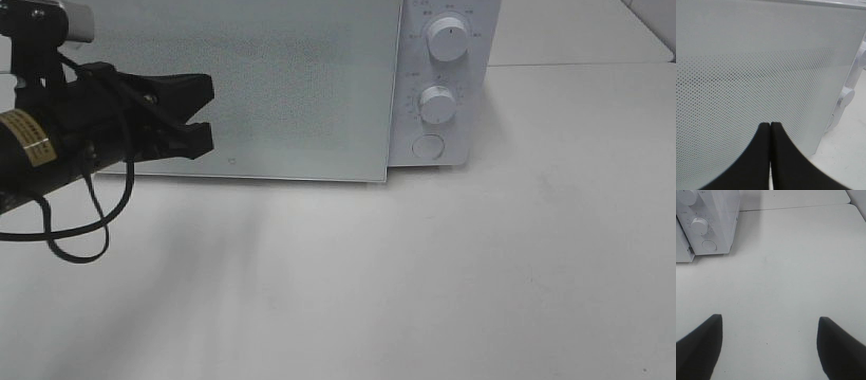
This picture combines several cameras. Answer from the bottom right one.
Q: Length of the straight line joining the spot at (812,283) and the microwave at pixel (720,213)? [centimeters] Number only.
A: 26.8
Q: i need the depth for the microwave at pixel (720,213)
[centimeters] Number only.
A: 45.8
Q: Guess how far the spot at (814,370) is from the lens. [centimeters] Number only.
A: 34.0
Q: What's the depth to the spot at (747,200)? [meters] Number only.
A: 0.745
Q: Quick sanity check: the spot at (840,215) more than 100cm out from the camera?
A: no
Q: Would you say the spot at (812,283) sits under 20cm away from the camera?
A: no
